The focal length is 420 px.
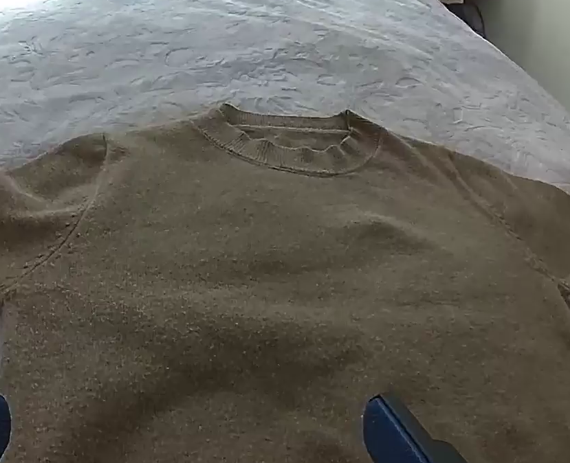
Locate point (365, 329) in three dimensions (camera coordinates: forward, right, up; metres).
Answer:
(0.236, 0.047, -0.054)

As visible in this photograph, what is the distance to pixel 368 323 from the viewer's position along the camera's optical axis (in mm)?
240

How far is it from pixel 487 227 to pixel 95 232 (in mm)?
304

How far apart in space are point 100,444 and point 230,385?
70mm

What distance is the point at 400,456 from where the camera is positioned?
8.6 cm

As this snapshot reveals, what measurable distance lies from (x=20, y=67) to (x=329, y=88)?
1.164 ft

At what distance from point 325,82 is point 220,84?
117 millimetres

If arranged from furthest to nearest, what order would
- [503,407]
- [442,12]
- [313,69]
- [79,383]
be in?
[442,12]
[313,69]
[503,407]
[79,383]

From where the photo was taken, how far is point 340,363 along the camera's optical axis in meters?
0.217

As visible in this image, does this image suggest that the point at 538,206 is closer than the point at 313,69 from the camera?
Yes

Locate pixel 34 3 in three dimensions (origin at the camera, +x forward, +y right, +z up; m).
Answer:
(0.559, -0.394, 0.410)

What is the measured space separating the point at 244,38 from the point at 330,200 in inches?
11.46

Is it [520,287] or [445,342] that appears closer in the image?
[445,342]

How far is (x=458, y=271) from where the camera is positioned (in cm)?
28.8

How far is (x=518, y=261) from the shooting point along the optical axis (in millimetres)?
311

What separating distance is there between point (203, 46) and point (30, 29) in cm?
26.1

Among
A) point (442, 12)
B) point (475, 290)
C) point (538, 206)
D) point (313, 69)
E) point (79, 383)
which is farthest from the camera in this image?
point (442, 12)

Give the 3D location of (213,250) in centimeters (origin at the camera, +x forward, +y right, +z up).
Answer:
(25.6, -4.3, -1.1)

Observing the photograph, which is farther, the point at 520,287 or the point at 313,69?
the point at 313,69

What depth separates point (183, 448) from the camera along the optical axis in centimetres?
17.2

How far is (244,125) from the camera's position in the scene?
1.196 ft

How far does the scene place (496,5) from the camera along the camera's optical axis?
5.003ft

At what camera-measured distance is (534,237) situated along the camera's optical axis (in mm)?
335
